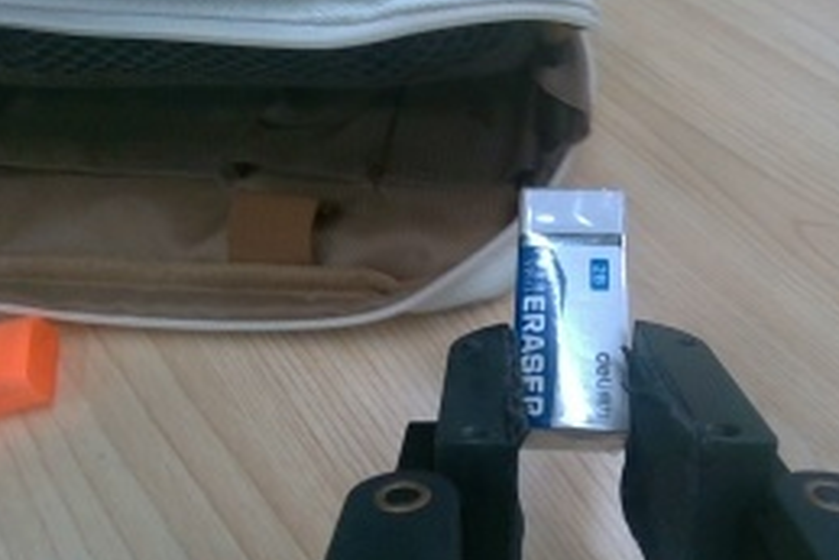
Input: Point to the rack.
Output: I can't find the rack in this picture.
